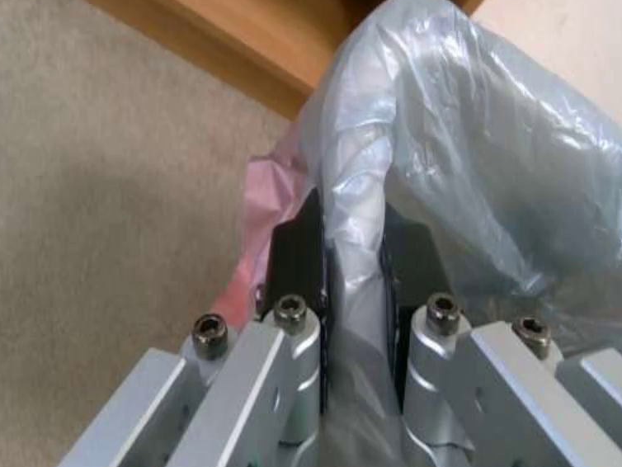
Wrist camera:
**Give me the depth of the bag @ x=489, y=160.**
16.7 cm.

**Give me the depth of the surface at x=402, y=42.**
13.2 cm.

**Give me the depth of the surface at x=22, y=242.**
32.0 cm.

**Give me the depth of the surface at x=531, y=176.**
17.0 cm.

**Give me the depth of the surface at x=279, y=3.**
46.9 cm.

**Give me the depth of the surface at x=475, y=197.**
17.8 cm.

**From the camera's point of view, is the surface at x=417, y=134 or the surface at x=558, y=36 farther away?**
The surface at x=558, y=36.

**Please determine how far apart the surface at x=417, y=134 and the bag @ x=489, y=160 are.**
3.7 cm.

